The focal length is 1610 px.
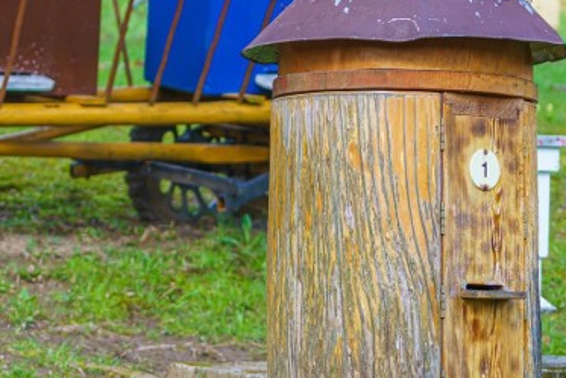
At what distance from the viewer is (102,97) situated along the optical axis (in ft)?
34.1

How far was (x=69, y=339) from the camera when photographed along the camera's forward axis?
28.7 ft

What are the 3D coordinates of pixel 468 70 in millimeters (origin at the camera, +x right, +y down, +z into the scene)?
(526, -337, 4583)

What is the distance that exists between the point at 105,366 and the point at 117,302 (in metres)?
1.26

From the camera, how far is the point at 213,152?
10.9 metres

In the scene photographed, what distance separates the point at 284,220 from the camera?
4.65 m

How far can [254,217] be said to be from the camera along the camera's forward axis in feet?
37.4

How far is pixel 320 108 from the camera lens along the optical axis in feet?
15.1

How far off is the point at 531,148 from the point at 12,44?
5742mm

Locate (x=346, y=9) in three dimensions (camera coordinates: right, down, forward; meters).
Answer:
(0.18, -0.51, 4.59)

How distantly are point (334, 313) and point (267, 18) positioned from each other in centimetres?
628

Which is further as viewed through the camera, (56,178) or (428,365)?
(56,178)

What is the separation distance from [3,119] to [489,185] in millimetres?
5838

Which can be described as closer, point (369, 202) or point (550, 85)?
point (369, 202)

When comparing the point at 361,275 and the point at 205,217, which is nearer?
the point at 361,275

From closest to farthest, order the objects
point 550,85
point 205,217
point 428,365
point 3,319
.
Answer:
point 428,365 < point 3,319 < point 205,217 < point 550,85

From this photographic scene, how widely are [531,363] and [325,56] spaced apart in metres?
1.06

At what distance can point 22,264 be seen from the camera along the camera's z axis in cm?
1002

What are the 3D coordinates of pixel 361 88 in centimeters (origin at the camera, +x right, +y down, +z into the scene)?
(22, -28, 454)

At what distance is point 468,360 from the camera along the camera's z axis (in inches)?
176

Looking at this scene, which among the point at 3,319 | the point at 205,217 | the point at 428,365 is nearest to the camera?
the point at 428,365

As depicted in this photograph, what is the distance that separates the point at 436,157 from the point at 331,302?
0.50 metres

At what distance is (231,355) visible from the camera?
8624 mm
